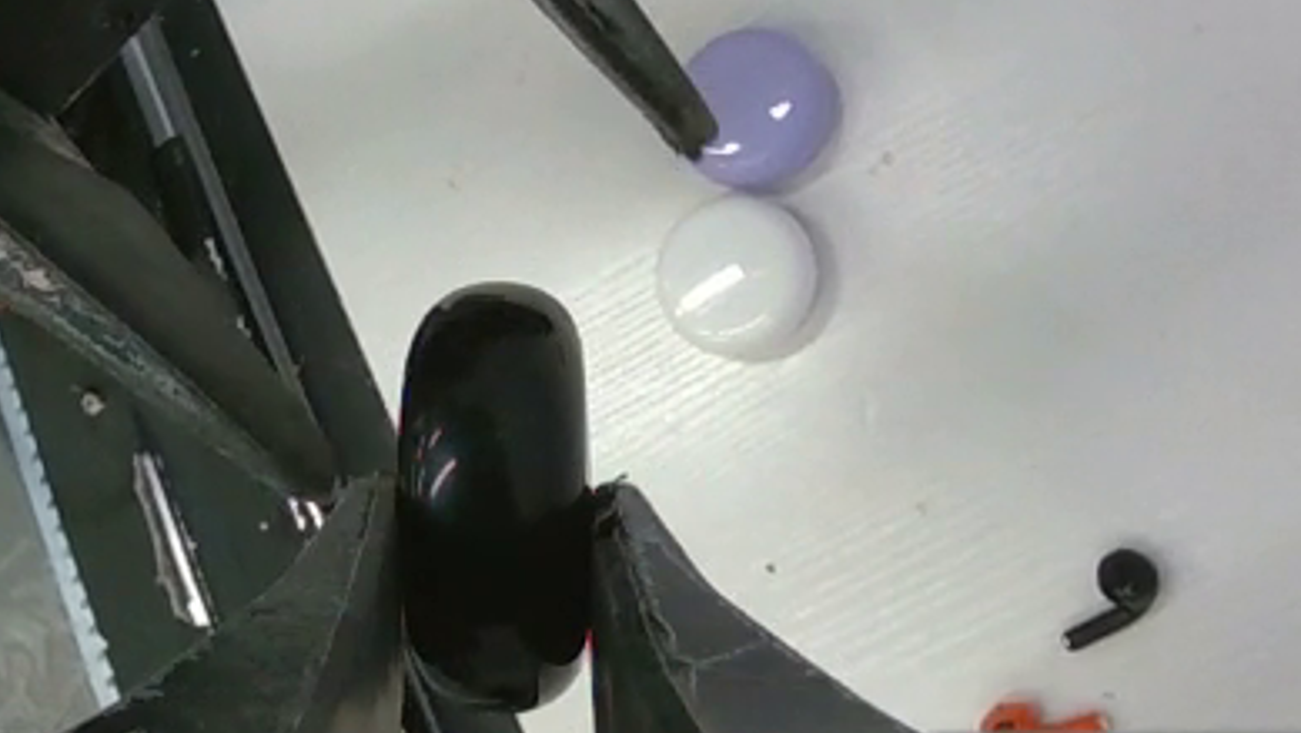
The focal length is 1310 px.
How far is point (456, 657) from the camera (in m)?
0.134
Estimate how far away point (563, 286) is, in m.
0.439
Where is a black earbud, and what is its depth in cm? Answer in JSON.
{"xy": [493, 403], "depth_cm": 13.3}
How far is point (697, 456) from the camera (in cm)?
41.4
